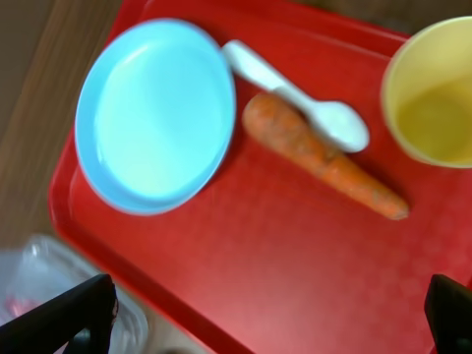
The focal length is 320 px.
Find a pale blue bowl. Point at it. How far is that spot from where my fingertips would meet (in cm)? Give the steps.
Where the fingertips would meet: at (270, 291), depth ≈ 9.5 cm
Pale blue bowl: at (153, 123), depth ≈ 31.8 cm
Ahead = object depth - fingertip depth = 31.8 - 9.5 = 22.3 cm
Right of the fingertips ≈ -11.9 cm
Down from the fingertips ≈ -8.9 cm
Total distance = sqrt(ahead^2 + right^2 + down^2) = sqrt(22.3^2 + (-11.9)^2 + (-8.9)^2) = 26.8 cm
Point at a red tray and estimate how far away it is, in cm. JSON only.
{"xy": [280, 270], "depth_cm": 27.1}
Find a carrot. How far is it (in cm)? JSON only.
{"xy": [274, 124], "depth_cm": 24.0}
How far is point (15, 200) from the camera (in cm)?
39.1
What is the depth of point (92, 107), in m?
0.335
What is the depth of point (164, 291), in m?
0.307
